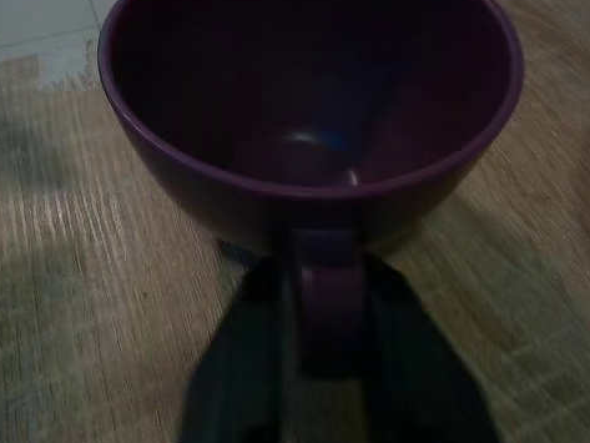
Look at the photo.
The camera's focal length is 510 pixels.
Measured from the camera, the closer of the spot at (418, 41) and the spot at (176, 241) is the spot at (418, 41).
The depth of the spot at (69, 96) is twenty-one centimetres.
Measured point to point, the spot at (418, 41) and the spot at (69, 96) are fifteen centimetres apart.
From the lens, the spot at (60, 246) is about seventeen centimetres away.
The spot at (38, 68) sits twenty-two centimetres from the camera.
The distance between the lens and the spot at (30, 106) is twenty centimetres.
